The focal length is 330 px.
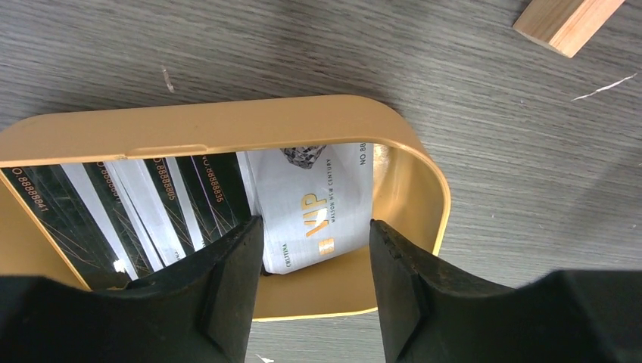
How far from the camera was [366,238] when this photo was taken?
6.80 inches

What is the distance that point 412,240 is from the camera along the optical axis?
16.0cm

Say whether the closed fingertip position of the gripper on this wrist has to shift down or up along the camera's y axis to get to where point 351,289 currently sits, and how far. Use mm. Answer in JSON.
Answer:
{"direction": "down", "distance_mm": 37}

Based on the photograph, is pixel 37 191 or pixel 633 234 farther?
pixel 633 234

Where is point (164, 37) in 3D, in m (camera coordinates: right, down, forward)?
(-0.058, -0.054, 0.120)

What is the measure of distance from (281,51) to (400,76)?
4.9 centimetres

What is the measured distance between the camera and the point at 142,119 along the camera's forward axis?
0.117 m

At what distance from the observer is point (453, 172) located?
0.548ft

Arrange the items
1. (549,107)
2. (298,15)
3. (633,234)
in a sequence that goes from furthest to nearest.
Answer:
1. (633,234)
2. (549,107)
3. (298,15)

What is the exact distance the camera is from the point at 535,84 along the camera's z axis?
0.459 feet

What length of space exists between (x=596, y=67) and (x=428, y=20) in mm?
78

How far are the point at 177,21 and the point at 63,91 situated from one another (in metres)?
0.057

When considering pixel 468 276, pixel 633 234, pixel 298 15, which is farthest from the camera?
pixel 633 234

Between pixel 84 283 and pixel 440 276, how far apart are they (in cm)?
17.2

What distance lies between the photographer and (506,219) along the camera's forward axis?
0.626 ft

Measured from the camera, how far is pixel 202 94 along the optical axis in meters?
0.134

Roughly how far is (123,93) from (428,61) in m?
0.125

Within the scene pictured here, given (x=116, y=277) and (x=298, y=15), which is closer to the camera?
(x=298, y=15)

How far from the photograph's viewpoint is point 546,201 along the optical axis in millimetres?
183

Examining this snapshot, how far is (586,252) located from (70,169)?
29.2 centimetres

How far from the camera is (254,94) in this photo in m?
0.135

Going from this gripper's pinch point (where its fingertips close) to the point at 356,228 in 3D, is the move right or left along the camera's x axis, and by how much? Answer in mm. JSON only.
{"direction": "right", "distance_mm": 21}

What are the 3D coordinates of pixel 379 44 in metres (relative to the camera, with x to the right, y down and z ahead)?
(0.023, -0.054, 0.126)

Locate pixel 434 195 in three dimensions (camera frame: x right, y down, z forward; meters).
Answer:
(0.045, 0.005, 0.128)

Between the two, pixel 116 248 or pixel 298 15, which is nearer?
pixel 298 15

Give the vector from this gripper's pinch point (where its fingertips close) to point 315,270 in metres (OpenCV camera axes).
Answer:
(-0.001, 0.029, 0.028)

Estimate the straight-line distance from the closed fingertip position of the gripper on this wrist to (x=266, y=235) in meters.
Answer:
0.024
